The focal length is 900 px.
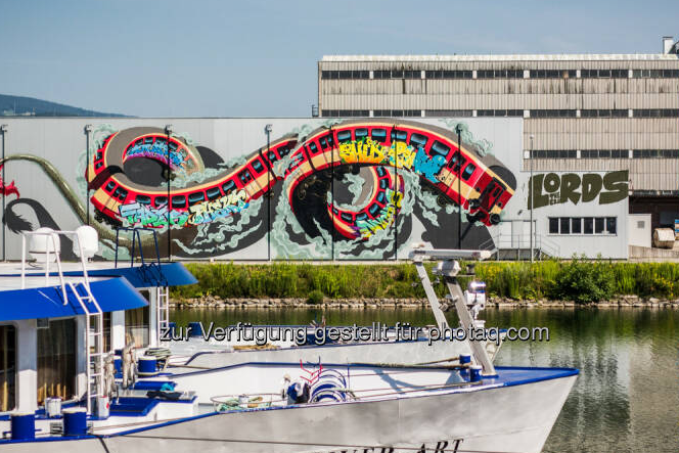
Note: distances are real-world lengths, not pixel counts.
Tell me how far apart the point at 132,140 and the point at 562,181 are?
27483mm

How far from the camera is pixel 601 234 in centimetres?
5847

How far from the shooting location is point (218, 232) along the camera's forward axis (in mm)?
56428

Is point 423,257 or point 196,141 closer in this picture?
point 423,257

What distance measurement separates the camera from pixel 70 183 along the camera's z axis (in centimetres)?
5642

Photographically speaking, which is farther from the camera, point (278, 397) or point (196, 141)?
point (196, 141)

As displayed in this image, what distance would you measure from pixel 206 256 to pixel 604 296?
24227 millimetres

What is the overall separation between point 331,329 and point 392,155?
32764mm

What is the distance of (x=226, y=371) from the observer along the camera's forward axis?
18.8 metres

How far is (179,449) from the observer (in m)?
14.3

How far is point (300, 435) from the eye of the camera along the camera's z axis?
48.4 ft

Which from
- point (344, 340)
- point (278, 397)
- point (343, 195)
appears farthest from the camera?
point (343, 195)

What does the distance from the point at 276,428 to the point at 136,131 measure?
44288 millimetres

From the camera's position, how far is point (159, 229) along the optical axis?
5569 cm

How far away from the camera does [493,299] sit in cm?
4969

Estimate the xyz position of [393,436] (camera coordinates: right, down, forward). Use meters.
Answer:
(0.90, 3.51, 14.96)

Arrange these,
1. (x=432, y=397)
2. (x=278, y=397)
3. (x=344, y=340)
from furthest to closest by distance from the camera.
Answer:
(x=344, y=340) > (x=278, y=397) > (x=432, y=397)

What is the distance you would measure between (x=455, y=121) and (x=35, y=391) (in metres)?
44.5

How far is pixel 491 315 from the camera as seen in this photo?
4579cm

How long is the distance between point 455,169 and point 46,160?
1006 inches

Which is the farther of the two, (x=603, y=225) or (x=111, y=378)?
(x=603, y=225)

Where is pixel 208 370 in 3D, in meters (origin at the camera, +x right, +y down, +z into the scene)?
(-2.71, 2.97, 18.54)

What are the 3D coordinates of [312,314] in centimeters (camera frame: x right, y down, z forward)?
(-142, 463, 4726)
